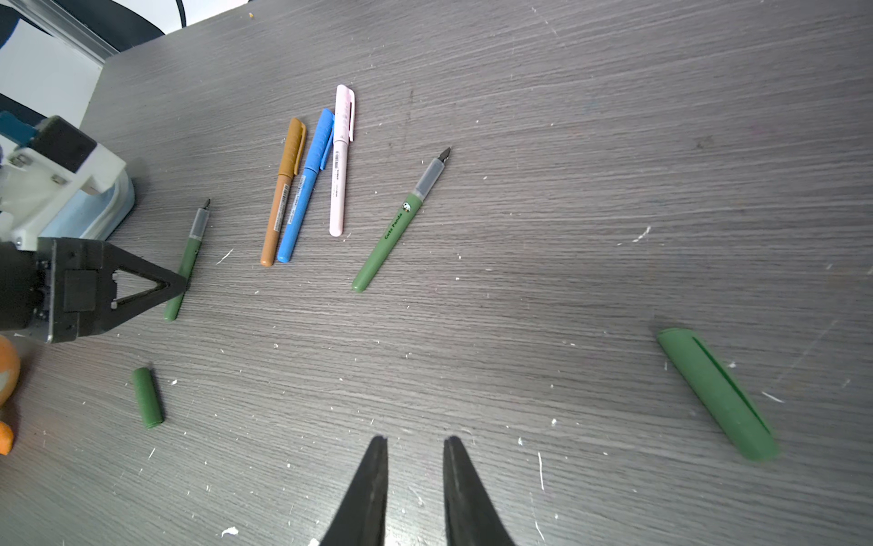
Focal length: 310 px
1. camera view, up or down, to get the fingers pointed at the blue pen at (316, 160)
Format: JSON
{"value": "up"}
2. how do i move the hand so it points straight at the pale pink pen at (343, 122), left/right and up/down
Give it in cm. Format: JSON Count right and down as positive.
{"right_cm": -7.2, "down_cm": -8.0}
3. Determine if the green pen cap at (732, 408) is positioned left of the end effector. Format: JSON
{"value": false}
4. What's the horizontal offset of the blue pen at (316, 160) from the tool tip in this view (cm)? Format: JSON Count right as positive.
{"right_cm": -9.8}
